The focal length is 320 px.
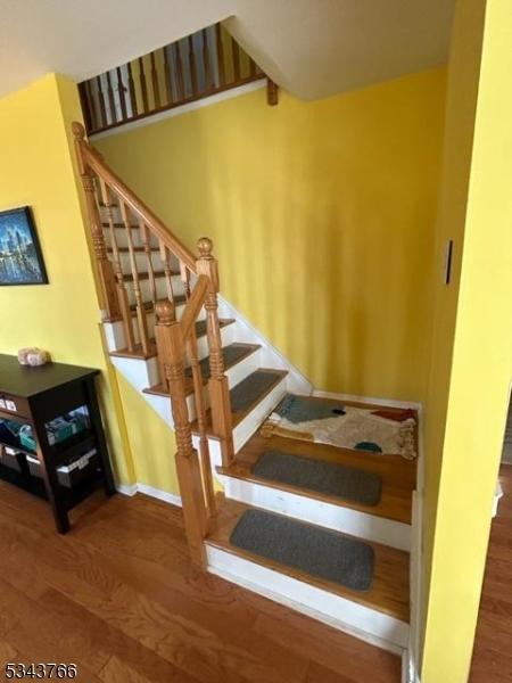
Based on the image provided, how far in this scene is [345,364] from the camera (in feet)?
7.47

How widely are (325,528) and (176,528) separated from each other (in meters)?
0.83

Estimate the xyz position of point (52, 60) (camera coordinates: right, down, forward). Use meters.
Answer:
(-0.90, -1.24, 1.41)

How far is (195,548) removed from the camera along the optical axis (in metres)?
1.45

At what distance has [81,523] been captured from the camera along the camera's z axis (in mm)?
1820

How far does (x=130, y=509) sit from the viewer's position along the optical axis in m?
1.91

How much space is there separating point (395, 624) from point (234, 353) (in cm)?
158

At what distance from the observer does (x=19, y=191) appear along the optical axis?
68.1 inches

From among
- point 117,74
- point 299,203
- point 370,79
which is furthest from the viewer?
point 117,74

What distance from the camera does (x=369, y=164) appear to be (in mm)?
1890

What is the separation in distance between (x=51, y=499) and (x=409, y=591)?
1.74 m

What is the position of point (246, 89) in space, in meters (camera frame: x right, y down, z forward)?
(-0.06, -1.62, 2.03)

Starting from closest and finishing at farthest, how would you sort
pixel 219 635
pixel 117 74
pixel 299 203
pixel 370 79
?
pixel 219 635 < pixel 370 79 < pixel 299 203 < pixel 117 74

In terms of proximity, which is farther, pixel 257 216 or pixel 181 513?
pixel 257 216

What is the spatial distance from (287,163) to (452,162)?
1320 millimetres

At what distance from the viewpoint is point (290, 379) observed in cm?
242

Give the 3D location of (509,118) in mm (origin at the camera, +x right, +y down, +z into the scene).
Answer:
(399, -351, 500)

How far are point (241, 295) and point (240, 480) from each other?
1.38 metres

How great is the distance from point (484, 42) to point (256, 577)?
1.75 metres

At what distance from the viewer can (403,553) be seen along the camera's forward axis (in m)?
1.30

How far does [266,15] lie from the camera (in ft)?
3.98

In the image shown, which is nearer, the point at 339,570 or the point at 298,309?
the point at 339,570
